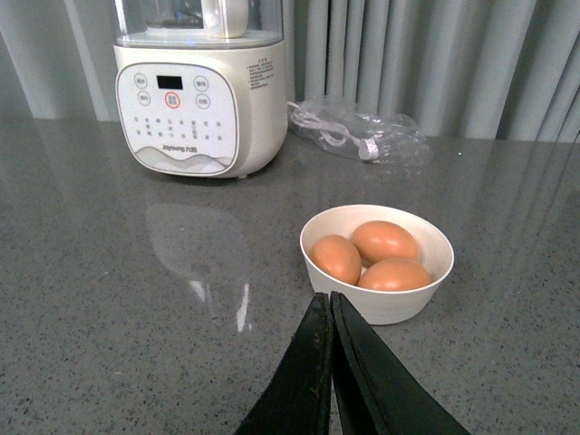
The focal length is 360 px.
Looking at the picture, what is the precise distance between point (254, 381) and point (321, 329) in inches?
6.74

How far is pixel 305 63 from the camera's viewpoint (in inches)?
24.56

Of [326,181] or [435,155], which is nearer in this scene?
[326,181]

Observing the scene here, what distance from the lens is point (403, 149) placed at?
539 mm

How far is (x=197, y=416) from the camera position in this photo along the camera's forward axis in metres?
0.211

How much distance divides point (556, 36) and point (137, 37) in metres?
0.620

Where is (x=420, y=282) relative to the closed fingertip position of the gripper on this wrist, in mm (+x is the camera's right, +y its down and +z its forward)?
(83, 20, 154)

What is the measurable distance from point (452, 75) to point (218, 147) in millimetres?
442

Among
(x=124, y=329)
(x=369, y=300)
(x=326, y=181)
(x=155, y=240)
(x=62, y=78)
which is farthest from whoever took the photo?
(x=62, y=78)

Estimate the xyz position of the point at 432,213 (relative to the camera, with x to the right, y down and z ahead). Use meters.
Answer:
(0.166, -0.010, 0.422)

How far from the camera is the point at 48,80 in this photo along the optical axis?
2.373 feet

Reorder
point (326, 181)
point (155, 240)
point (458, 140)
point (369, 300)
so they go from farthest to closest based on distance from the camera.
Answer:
point (458, 140), point (326, 181), point (155, 240), point (369, 300)

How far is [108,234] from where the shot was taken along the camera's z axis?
37.6 centimetres

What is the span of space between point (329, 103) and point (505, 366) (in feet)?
1.616

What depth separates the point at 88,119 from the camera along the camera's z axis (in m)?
0.755

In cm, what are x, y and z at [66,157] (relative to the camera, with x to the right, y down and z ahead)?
(-35.3, -10.2, 56.3)

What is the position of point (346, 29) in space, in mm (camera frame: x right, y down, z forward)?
(91, -314, 585)

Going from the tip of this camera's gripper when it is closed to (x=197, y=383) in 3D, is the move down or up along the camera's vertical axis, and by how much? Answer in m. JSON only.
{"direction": "down", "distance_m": 0.081}

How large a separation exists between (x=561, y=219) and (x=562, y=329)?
0.647 ft

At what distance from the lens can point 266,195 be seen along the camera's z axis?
455 mm

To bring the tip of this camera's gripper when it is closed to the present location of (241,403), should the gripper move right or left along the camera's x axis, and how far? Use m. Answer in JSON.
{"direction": "left", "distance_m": 0.038}

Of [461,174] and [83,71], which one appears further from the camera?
[83,71]

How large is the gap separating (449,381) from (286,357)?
20.5 cm

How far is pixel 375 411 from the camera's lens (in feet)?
0.204

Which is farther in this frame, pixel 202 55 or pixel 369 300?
pixel 202 55

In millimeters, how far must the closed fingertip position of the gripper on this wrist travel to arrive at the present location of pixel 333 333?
16

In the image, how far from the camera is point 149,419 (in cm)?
20.9
